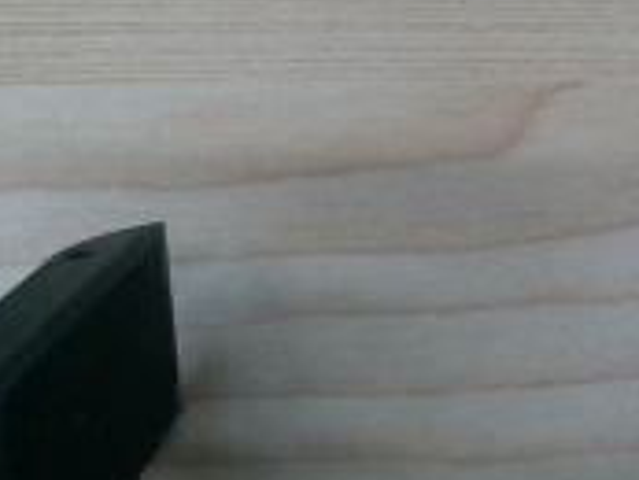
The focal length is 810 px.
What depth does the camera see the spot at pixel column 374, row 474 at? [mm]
101 mm
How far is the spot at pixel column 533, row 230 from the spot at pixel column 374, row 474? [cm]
4.0 cm
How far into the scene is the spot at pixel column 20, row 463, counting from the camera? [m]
0.065 m
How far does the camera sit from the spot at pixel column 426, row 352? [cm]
10.7 cm
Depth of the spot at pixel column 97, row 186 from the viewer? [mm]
123 mm
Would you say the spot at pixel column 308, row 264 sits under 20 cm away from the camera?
Yes
